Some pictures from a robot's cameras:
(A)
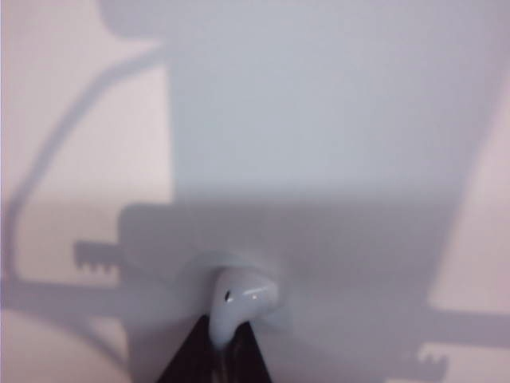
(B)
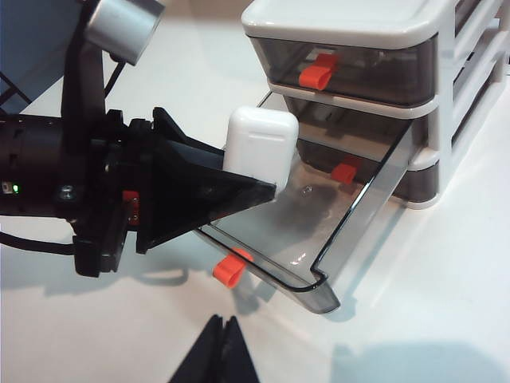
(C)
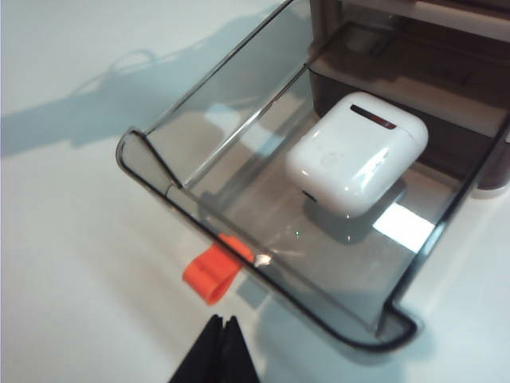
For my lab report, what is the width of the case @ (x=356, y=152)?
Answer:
approx. 2.0 in
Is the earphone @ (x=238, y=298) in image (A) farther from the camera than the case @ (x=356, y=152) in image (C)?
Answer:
nope
